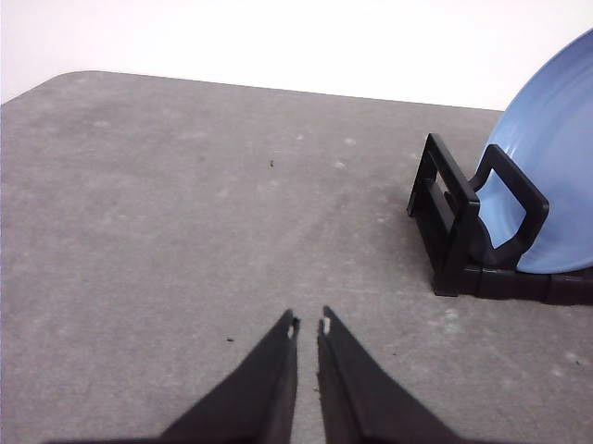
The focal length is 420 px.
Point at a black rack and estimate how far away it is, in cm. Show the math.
Location: (468, 265)
Opposite edges: (497, 297), (507, 157)
Size in the image = √((507 − 497)² + (297 − 157)²) = 140 px
Actual size ≈ 11.1 cm
Distance = focal length × actual size ÷ size in the image = 420 × 11.1 ÷ 140 = 33.3 cm
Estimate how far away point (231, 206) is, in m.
0.385
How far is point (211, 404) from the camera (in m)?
0.077
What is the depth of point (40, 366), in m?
0.230
